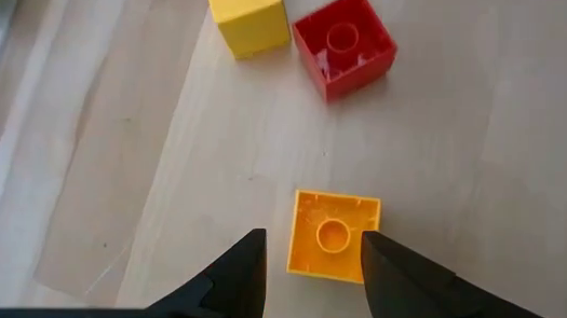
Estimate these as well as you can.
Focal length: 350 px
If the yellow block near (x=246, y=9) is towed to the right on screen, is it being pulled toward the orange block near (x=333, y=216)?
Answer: Yes.
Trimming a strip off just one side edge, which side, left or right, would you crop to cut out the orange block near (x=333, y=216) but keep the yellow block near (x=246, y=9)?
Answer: Right.
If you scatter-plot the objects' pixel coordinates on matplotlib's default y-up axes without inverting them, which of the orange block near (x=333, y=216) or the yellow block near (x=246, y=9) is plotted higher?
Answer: The orange block.
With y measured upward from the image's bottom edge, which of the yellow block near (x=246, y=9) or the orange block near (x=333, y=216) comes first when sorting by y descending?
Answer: The yellow block.
